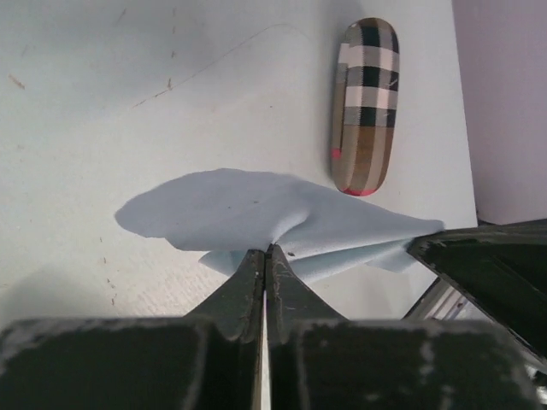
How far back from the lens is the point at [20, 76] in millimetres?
200 millimeters
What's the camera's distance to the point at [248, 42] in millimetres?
280 millimeters
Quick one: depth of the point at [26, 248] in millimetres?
217 millimeters
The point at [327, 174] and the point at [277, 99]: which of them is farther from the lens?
the point at [327, 174]
